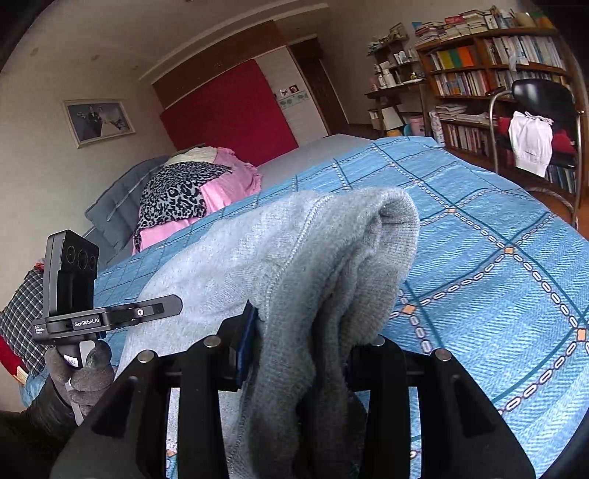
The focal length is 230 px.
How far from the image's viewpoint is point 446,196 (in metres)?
0.291

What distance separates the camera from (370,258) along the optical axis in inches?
3.94

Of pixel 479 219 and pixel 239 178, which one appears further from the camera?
pixel 239 178

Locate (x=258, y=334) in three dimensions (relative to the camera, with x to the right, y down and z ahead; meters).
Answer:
(-0.016, 0.044, 0.100)

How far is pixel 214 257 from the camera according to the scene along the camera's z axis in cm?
18.9

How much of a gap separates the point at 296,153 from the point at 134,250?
1.864 meters

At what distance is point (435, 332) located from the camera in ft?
0.472

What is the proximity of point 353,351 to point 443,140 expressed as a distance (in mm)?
2516

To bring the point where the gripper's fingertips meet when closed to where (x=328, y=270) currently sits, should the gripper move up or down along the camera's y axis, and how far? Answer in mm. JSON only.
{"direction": "up", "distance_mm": 25}

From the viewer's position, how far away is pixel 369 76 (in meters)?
2.648

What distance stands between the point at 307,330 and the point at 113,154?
2679mm

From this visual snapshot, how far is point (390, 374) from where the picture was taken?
0.061 metres

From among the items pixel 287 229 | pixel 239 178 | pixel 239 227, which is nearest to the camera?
pixel 287 229

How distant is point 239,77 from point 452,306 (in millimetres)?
3737

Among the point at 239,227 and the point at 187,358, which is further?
the point at 239,227

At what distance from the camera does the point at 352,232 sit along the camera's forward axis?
92 millimetres

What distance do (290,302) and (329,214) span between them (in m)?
0.046

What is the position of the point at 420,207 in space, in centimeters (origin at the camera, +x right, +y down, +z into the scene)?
(19.7, -5.1, 30.5)

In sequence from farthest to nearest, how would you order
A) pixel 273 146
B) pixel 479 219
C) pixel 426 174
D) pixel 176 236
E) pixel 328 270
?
pixel 273 146, pixel 176 236, pixel 426 174, pixel 479 219, pixel 328 270

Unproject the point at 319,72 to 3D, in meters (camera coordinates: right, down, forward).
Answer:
(0.653, -4.002, 4.258)

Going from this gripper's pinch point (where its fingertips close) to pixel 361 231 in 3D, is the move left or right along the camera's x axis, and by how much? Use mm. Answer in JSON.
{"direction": "right", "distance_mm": 28}

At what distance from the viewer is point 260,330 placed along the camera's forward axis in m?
0.102

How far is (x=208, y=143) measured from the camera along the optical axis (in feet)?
10.423

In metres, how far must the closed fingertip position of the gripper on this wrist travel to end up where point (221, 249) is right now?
0.090

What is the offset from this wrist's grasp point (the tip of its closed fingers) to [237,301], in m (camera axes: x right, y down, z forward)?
(-0.035, 0.002, 0.007)

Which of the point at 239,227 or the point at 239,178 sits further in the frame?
the point at 239,178

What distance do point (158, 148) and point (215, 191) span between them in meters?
2.411
